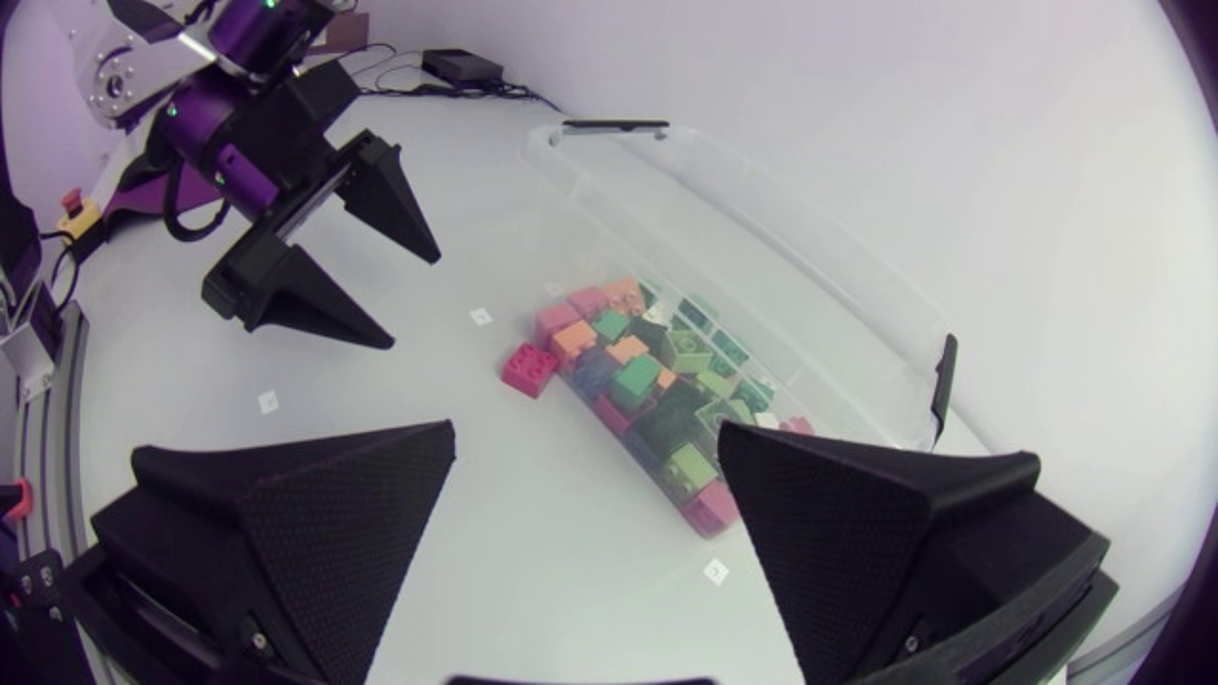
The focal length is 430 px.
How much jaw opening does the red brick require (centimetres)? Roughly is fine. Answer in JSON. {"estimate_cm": 3}
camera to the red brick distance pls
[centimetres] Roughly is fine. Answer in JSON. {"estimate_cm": 32}
